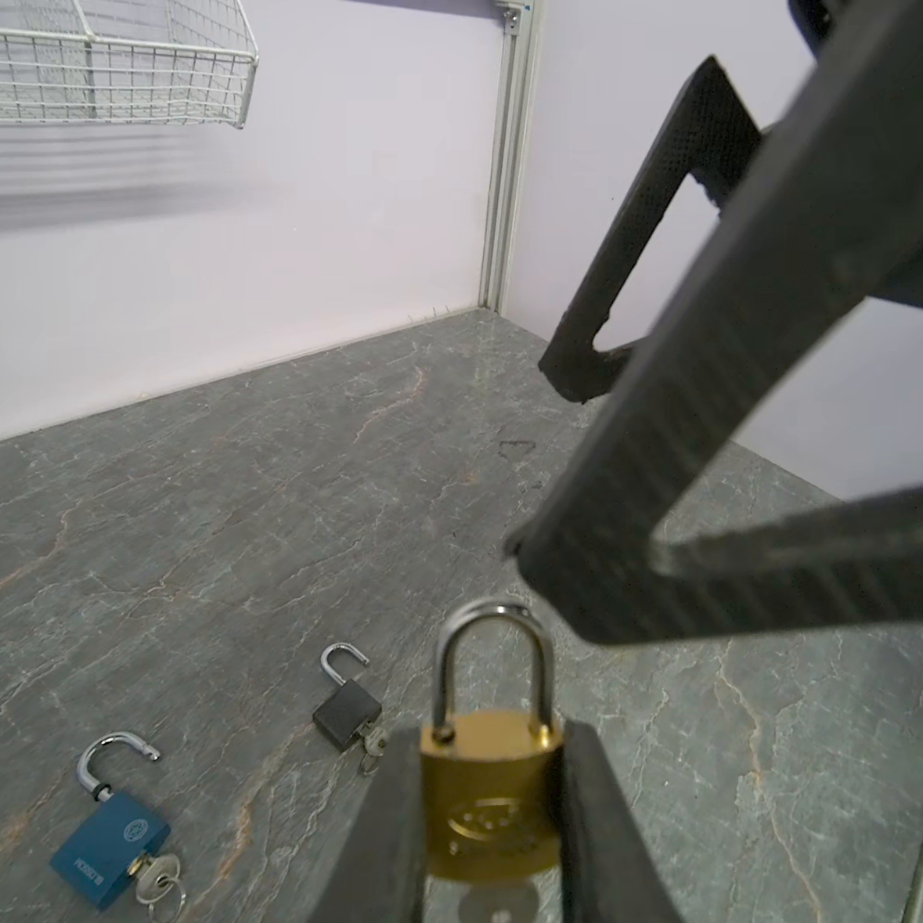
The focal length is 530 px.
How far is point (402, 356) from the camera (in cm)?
71.1
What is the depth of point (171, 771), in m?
0.300
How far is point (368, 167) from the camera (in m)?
0.675
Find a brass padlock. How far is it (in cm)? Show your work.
Location: (490, 755)
Edge pixels: (421, 741), (563, 741)
Size in pixels = 563 - 421 = 142 px
Real size ≈ 2.4 cm
Depth = focal length · real size / size in pixels = 530 · 2.4 / 142 = 9.0 cm
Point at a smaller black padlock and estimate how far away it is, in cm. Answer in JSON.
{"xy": [349, 709], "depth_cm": 32.8}
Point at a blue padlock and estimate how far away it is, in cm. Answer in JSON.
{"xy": [114, 843], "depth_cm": 26.0}
